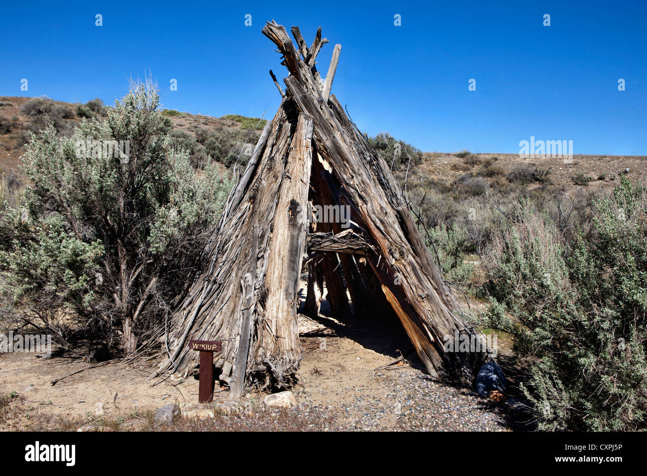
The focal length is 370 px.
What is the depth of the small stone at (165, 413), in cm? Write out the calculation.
Endpoints: (154, 414), (180, 414)
Real span ~ 26.0 cm
Span in the image = 180 - 154 = 26 px
Distance = focal length * real span / span in the image = 370 * 26.0 / 26 = 370.0 cm
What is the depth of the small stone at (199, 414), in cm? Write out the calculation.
Endpoints: (180, 414), (214, 414)
Real span ~ 34.6 cm
Span in the image = 214 - 180 = 34 px
Distance = focal length * real span / span in the image = 370 * 34.6 / 34 = 376.5 cm
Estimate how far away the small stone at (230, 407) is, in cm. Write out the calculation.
Endpoints: (214, 408), (241, 406)
Real span ~ 29.7 cm
Span in the image = sqrt((241 - 214)**2 + (408 - 406)**2) = 27 px
Distance = focal length * real span / span in the image = 370 * 29.7 / 27 = 407.0 cm
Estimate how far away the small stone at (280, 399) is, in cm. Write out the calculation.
Endpoints: (263, 400), (296, 401)
Real span ~ 37.6 cm
Span in the image = sqrt((296 - 263)**2 + (401 - 400)**2) = 33 px
Distance = focal length * real span / span in the image = 370 * 37.6 / 33 = 421.6 cm
